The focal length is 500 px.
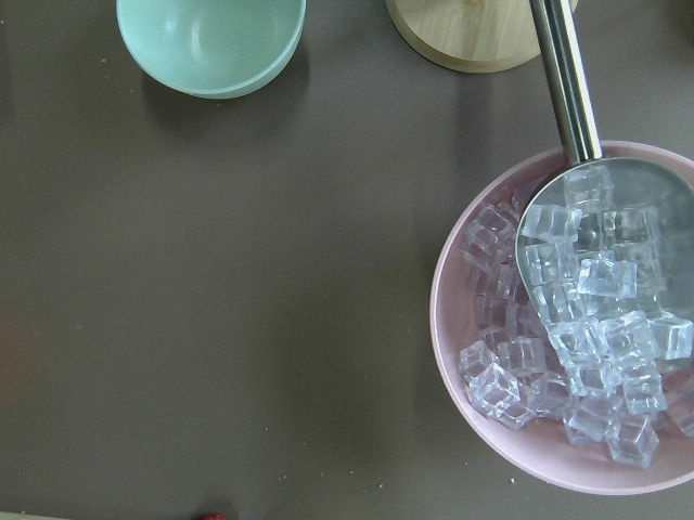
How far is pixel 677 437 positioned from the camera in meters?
0.300

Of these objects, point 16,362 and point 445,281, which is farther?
point 16,362

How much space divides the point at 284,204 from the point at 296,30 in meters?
0.126

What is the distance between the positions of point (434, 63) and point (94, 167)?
0.939 feet

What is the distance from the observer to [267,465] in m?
0.389

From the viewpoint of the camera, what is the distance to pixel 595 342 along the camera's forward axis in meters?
0.292

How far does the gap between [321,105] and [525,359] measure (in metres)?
0.242

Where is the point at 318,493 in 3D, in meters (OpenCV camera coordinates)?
(-0.023, 0.181, 0.385)

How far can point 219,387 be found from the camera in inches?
15.52

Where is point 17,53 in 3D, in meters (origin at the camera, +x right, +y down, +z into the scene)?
(-0.277, -0.172, 0.418)

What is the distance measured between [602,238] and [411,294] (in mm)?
142

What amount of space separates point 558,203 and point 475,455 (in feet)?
0.663

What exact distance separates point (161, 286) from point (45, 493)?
0.191m

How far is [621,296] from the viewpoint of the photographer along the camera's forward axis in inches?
11.43

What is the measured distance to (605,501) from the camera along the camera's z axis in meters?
0.371

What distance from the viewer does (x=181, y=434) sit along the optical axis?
1.295 ft

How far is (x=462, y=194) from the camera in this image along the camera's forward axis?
387 millimetres

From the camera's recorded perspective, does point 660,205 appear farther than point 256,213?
No

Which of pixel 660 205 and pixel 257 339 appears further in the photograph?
pixel 257 339

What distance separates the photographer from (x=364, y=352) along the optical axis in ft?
1.271

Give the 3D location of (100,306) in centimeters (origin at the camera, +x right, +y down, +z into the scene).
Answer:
(-20.0, 3.8, 40.4)

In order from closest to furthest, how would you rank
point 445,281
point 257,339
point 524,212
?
point 524,212, point 445,281, point 257,339

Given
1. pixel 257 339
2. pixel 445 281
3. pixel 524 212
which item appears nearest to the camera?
pixel 524 212
